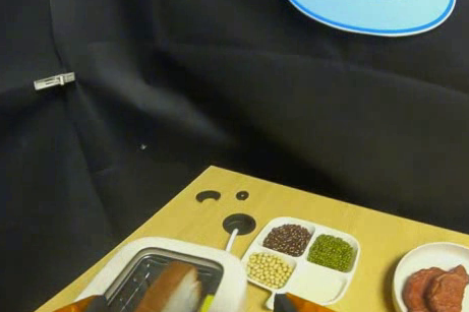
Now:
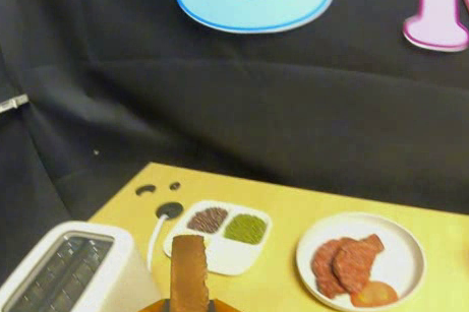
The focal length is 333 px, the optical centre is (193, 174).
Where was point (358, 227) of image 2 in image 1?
[447, 257]
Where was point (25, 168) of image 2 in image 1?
[62, 156]
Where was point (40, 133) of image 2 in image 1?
[83, 118]
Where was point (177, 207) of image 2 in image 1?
[247, 221]
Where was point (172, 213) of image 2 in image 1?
[242, 227]
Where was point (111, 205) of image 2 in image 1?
[167, 211]
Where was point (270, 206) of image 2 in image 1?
[352, 229]
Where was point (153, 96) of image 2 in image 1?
[229, 90]
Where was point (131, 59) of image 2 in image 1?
[211, 45]
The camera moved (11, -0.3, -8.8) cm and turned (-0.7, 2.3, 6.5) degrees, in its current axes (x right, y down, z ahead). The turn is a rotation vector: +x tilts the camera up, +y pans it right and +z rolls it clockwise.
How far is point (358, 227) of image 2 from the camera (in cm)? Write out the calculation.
Same point in image 1: (447, 257)
Lens distortion: too large to triangulate
Estimated depth ≈ 49.1 cm
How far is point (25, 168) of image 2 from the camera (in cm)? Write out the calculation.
Same point in image 1: (62, 156)
Lens distortion: too large to triangulate
Estimated depth ≈ 84.4 cm
